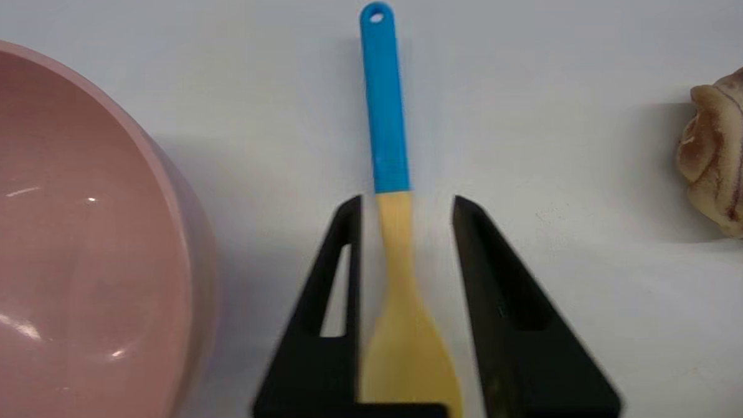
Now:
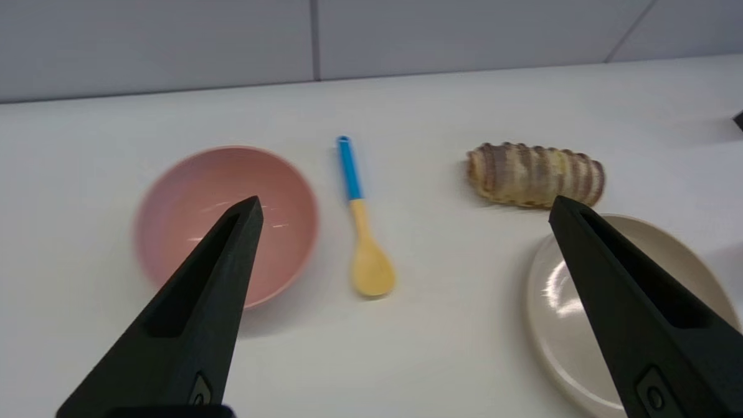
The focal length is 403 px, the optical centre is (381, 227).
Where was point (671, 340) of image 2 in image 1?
on the gripper
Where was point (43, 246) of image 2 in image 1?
out of view
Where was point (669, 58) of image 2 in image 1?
out of view
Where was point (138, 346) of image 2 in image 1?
on the gripper
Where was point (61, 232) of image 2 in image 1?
out of view
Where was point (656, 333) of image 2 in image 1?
on the gripper
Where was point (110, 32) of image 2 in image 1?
out of view
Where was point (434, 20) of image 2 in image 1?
out of view
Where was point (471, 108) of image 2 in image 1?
out of view
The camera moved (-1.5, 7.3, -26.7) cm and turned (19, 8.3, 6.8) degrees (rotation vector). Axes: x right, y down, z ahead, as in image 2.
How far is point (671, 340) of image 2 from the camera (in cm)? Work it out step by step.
Same point in image 1: it moves with the camera, so can't triangulate
Depth: about 7.2 cm
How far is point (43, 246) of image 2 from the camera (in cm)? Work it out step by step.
Same point in image 1: out of view, so can't triangulate
Depth: about 38.7 cm
